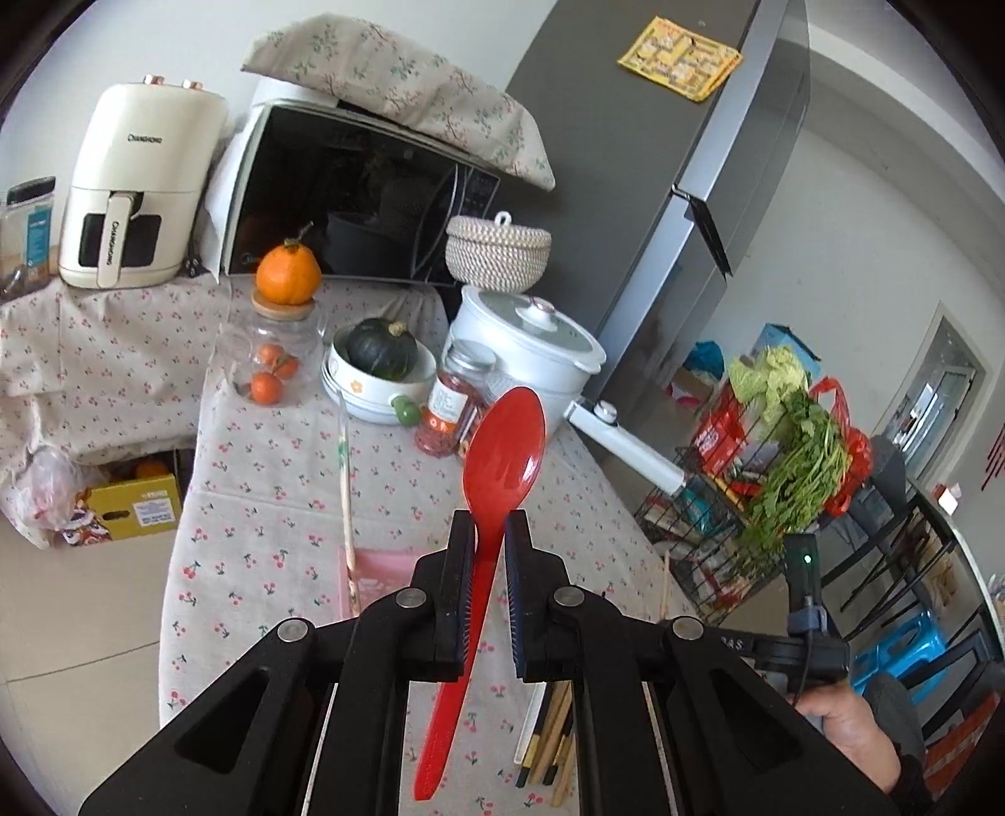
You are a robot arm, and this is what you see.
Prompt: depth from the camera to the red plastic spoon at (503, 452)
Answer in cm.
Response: 12cm

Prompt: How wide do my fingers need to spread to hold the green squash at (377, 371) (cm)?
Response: 10cm

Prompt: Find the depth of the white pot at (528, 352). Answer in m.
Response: 0.48m

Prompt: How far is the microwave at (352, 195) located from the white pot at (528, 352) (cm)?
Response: 36cm

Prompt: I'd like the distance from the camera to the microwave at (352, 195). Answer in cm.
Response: 48cm

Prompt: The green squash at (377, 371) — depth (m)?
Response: 0.48m

